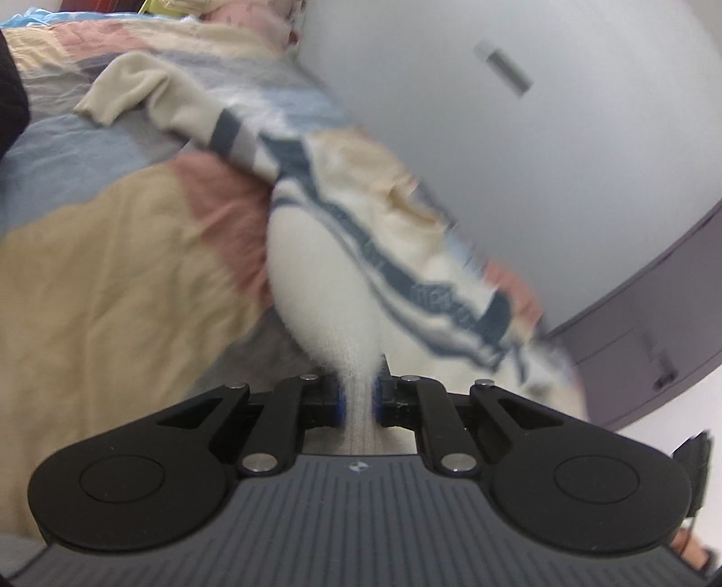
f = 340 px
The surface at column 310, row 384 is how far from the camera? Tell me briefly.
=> It's about 0.102 metres away.
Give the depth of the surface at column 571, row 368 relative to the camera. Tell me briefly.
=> The depth is 0.943 metres.
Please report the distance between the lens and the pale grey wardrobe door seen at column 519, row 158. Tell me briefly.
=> Around 1.560 metres.
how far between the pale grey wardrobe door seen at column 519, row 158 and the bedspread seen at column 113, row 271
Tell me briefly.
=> Estimated: 1.791 metres.
